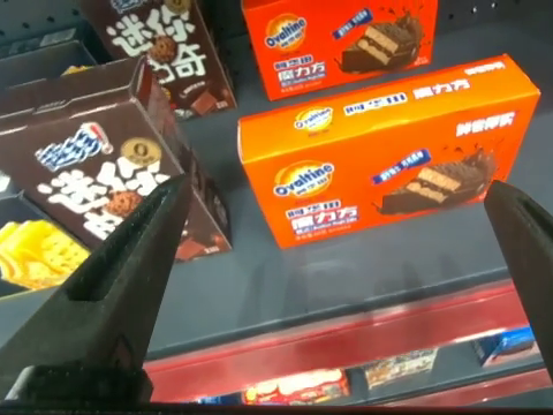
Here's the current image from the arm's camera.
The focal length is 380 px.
The camera sees the brown cookie box at (101, 161) at a depth of 8.0 inches.
From the camera's viewpoint, the farther of the orange cake box at (395, 150) and the red shelf-edge strip at (424, 334) is the red shelf-edge strip.
Tip to tip, the orange cake box at (395, 150) measures about 6.9 inches.
